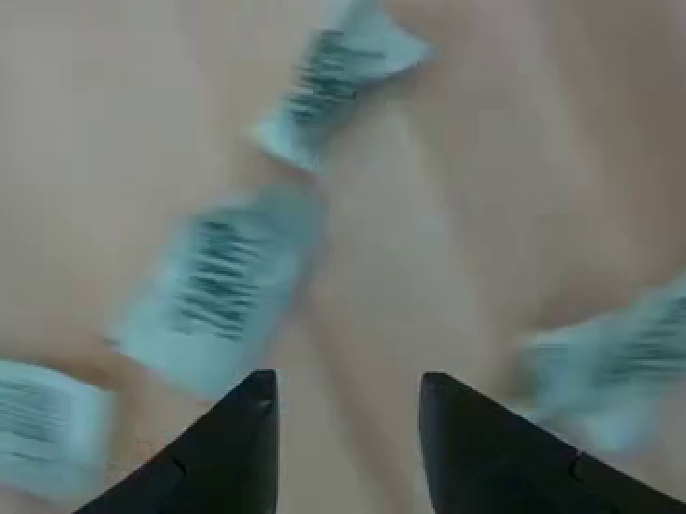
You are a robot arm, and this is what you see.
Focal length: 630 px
Is pixel (200, 476) farther from the camera than pixel (0, 277), or is it the other way around? Use a full sentence.
Of the pair pixel (200, 476) and pixel (0, 277), the one farther out is pixel (0, 277).

Distance of pixel (14, 203) from the lens in inches? No need to be exact. Use a full sentence.
Pixel (14, 203) has a depth from the camera of 6 inches.

is pixel (271, 165) closer than 5 inches to the camera
(Y/N)
N

For my depth test, please say which of pixel (178, 489) and pixel (312, 219) is the farther object. Use a full sentence.
Comparing how far pixel (178, 489) and pixel (312, 219) are from the camera, the farther is pixel (312, 219).

depth from camera for pixel (126, 460)
In inches, please. No need to be exact. Use a full sentence.
Relative to the camera, pixel (126, 460) sits at a depth of 6 inches.

